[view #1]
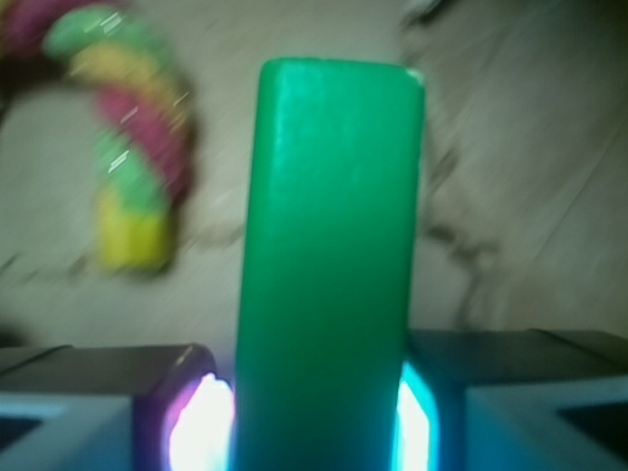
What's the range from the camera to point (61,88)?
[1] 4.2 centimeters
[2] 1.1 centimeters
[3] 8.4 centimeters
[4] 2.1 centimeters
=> 3
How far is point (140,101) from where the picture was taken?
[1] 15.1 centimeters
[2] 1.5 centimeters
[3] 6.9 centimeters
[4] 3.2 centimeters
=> 3
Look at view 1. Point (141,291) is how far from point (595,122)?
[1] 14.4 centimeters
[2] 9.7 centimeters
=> 2
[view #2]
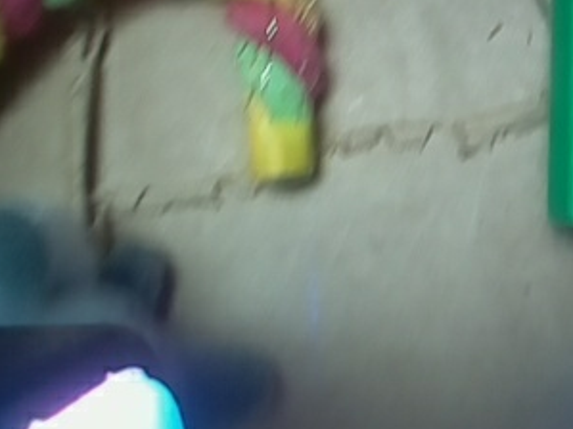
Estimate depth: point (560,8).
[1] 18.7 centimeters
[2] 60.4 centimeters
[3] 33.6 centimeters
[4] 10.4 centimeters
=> 4
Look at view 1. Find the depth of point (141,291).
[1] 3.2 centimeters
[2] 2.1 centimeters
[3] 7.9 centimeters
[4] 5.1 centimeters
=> 3
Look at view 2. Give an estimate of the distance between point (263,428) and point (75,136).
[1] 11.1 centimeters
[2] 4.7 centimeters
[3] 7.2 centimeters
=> 3
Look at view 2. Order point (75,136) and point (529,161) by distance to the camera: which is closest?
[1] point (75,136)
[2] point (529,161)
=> 2
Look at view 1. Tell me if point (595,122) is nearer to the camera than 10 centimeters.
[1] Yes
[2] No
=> 1
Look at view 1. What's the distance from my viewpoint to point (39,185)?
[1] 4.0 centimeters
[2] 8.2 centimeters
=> 2
